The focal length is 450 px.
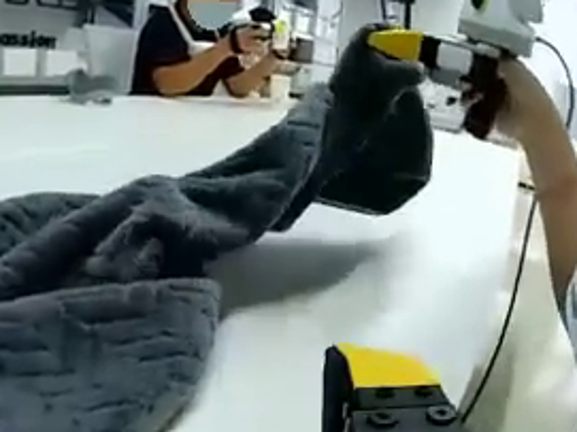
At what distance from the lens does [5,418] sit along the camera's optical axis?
145 millimetres

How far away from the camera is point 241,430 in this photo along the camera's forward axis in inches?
7.79

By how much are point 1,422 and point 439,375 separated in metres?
0.244

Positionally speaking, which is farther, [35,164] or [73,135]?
[73,135]

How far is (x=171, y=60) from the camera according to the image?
1.517 meters

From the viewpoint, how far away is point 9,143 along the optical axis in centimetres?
57.7

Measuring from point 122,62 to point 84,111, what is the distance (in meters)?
1.000

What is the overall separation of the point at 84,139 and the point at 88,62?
120.8cm

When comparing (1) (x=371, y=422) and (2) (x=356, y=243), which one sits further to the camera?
(2) (x=356, y=243)

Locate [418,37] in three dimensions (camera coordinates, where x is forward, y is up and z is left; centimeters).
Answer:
(36.0, 14.5, -12.2)

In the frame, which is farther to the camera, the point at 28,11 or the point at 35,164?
the point at 28,11

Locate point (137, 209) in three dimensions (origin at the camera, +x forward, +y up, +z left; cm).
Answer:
(26.7, 0.3, 9.3)

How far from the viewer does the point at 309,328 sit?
0.297 metres

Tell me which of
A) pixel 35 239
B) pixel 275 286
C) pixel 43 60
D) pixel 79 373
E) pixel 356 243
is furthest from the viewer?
pixel 43 60

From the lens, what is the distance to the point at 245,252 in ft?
1.290

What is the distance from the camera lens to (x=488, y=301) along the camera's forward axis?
14.81 inches

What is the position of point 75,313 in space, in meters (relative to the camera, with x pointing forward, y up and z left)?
(0.200, -0.051, 0.101)

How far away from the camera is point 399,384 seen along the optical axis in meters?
0.104

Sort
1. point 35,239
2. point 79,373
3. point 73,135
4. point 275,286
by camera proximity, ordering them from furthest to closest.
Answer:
point 73,135 > point 275,286 > point 35,239 > point 79,373

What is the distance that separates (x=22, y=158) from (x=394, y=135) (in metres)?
0.466

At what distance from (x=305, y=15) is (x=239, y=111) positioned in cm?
345.2

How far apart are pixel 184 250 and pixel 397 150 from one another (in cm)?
23.1

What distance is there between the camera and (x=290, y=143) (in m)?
0.328
